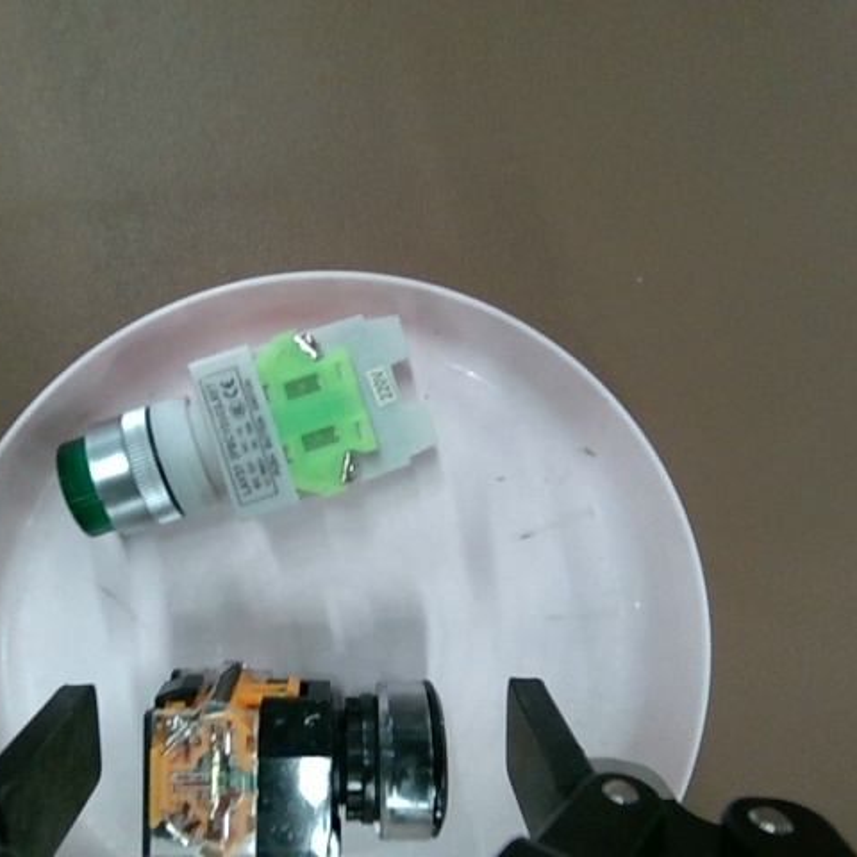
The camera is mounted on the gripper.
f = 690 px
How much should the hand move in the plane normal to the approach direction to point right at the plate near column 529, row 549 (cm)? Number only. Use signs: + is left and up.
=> [-5.7, 3.1]
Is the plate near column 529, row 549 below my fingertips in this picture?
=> no
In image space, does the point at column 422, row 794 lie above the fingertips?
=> no
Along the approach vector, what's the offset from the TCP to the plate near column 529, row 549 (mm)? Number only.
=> 20
